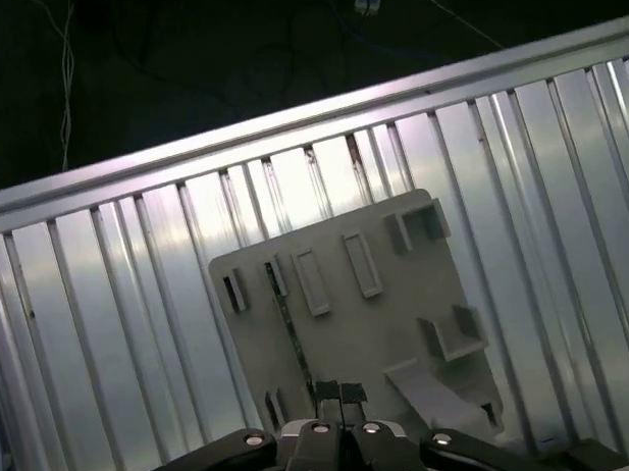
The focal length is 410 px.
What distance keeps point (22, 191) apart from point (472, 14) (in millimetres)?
1301

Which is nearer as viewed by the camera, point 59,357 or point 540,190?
point 59,357

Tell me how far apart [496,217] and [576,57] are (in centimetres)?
17.2

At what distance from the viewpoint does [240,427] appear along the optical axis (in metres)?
0.351

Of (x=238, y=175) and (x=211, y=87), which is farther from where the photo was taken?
(x=211, y=87)

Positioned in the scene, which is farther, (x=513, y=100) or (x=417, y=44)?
(x=417, y=44)

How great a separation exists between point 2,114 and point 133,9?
0.483 m

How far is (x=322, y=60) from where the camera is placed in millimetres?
1181

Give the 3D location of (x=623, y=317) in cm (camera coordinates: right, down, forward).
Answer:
(29.0, 7.7, 37.5)

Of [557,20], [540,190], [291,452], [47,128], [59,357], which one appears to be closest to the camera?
[291,452]

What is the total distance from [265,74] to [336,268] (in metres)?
0.968

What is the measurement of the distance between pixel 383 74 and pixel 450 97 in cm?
88.6

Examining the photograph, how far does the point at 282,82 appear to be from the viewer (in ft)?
3.843

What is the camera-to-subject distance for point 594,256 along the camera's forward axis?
0.373 meters

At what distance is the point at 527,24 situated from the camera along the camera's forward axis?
1.231 meters

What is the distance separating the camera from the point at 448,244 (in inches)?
14.22

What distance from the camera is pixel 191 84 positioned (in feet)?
3.810

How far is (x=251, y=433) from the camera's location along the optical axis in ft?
0.375

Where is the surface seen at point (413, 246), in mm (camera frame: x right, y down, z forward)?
(88, 10, 359)

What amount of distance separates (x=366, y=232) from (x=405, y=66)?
999 millimetres

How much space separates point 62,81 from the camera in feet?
3.796

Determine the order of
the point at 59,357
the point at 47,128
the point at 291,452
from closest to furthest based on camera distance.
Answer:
the point at 291,452 → the point at 59,357 → the point at 47,128

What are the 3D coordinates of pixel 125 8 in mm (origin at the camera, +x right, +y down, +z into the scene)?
(-548, -660, 1170)
